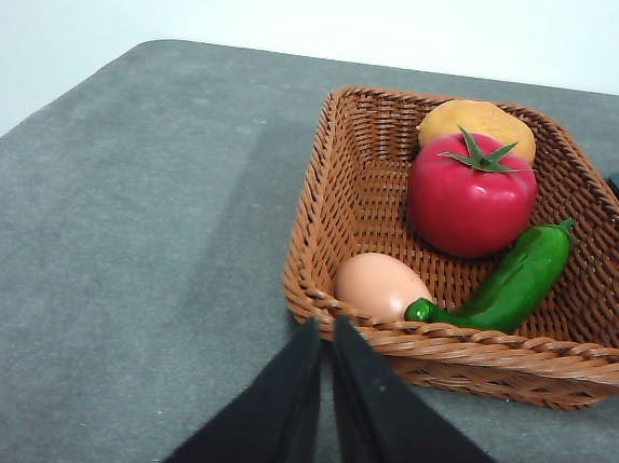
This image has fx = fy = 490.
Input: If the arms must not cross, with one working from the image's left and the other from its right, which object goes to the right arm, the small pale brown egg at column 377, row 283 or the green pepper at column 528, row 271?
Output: The green pepper
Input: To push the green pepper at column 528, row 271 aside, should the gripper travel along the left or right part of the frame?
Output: Right
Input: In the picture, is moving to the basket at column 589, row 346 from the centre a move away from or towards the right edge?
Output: Towards
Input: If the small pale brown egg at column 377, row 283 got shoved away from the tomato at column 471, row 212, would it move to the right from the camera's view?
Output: No
